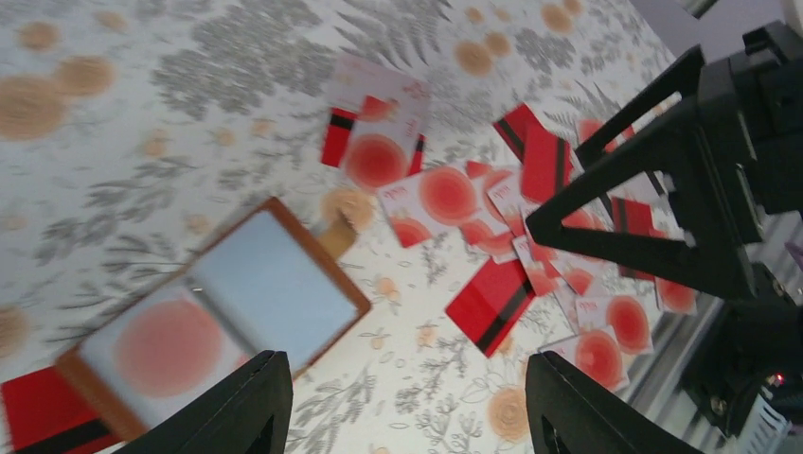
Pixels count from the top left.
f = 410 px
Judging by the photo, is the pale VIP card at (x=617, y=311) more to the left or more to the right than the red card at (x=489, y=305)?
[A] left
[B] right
[B]
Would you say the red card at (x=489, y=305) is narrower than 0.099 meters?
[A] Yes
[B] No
[A]
